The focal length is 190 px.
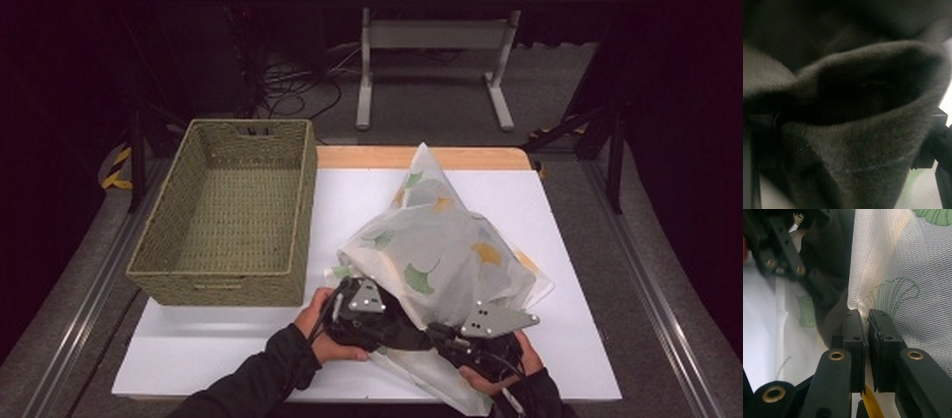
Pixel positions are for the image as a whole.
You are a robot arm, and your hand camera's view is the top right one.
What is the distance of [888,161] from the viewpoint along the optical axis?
0.246ft

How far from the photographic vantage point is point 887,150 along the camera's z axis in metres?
0.076

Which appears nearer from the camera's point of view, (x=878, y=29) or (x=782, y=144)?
(x=782, y=144)

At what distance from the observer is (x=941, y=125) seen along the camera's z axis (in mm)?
90

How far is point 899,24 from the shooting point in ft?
0.498

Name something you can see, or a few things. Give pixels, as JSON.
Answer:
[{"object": "dark garment", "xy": [851, 144]}]

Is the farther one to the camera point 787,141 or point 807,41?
point 807,41

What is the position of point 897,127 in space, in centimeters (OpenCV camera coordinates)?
(2.0, 0.9, 7.8)

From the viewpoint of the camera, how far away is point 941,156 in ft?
0.274

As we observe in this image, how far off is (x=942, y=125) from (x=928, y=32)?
0.311ft

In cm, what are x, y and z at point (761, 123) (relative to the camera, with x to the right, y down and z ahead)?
(-4.0, 0.9, 8.3)

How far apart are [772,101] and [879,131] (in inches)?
2.15

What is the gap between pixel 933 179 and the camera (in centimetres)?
11.5

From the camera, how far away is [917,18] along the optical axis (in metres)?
0.156

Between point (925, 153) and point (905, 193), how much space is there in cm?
3.9

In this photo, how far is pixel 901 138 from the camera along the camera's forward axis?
0.255 ft
